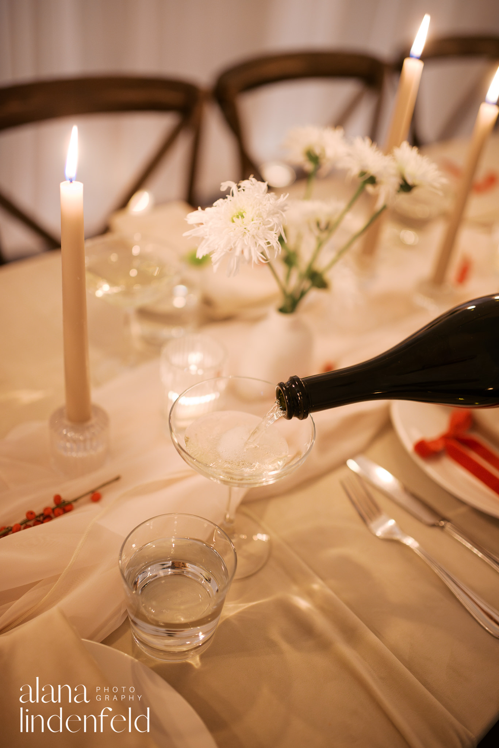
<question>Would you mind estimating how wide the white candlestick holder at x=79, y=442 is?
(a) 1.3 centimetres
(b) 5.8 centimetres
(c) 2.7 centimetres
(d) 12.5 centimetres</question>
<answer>b</answer>
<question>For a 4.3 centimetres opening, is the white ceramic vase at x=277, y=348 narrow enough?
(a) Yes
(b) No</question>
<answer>b</answer>
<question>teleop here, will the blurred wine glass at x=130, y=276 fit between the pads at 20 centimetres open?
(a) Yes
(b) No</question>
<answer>a</answer>
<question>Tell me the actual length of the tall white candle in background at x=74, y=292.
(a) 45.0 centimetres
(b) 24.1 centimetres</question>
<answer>b</answer>
